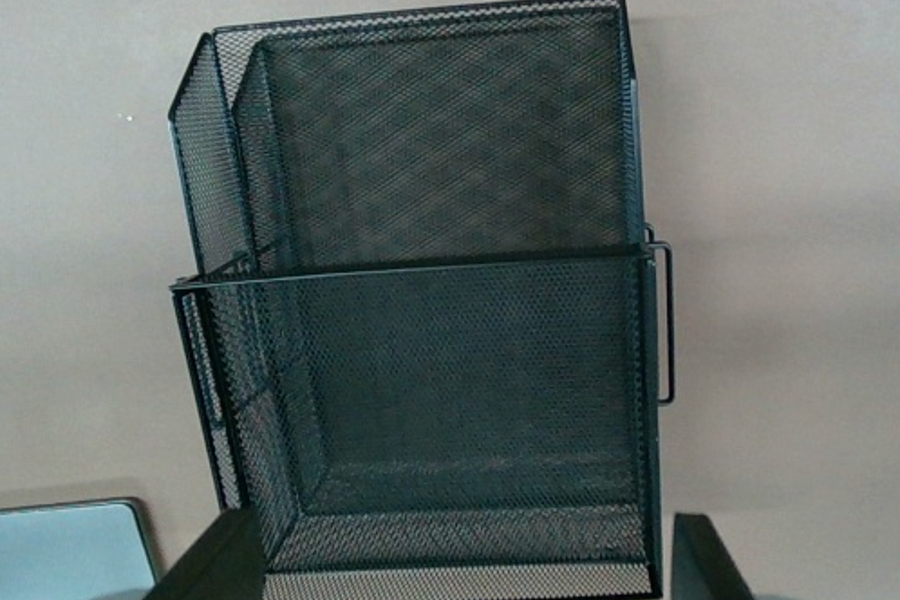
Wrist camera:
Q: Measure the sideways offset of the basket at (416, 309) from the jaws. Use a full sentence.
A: The left-right offset of the basket with respect to the end effector is 61 millimetres to the left.
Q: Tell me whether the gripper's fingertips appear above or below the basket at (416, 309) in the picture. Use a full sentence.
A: In the picture, the gripper's fingertips are below the basket at (416, 309).
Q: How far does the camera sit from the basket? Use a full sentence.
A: In this image, the depth of the basket is roughly 511 millimetres.
